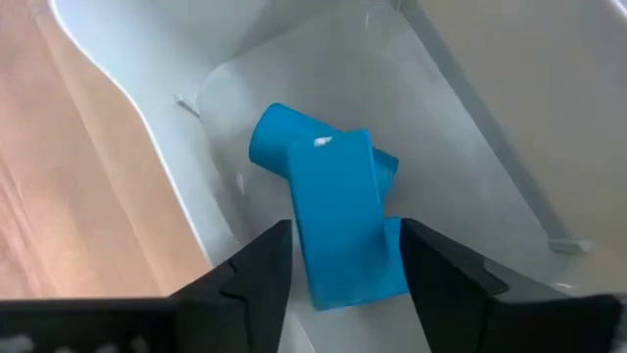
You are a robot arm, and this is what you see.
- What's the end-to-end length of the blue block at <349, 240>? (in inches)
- Around 2.2 inches
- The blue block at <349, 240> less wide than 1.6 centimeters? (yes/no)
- No
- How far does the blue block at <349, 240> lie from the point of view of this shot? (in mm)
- Around 106 millimeters
